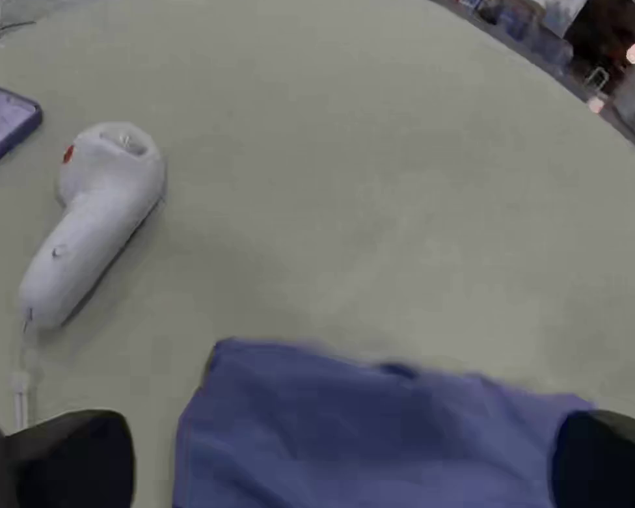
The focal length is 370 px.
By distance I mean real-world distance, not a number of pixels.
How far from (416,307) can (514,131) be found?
426 mm

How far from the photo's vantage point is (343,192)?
284mm

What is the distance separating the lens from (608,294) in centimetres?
33.7

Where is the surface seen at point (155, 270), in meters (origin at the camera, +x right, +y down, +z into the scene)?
(-0.092, 0.010, 0.198)

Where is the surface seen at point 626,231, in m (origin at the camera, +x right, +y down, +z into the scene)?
(0.503, -0.029, 0.466)

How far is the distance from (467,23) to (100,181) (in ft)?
4.023

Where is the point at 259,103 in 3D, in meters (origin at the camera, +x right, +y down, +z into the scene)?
(-0.055, -0.137, 0.318)

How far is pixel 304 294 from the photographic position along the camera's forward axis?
0.219 metres

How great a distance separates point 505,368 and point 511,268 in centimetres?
10.3

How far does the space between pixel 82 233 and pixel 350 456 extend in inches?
6.94

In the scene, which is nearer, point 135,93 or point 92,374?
point 92,374

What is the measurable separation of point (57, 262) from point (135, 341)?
55mm

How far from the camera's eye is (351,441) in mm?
178

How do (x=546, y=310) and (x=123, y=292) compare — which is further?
(x=546, y=310)

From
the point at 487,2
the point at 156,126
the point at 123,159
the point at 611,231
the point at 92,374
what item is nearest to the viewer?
the point at 92,374

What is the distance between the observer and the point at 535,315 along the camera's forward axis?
0.275 meters

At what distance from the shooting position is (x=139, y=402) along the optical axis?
156 mm

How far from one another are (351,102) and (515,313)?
10.56 inches

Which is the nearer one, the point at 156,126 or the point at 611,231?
the point at 156,126

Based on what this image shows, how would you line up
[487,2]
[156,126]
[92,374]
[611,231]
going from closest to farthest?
[92,374] → [156,126] → [611,231] → [487,2]

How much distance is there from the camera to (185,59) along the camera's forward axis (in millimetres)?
329

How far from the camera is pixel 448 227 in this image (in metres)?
0.302

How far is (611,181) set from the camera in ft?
1.919
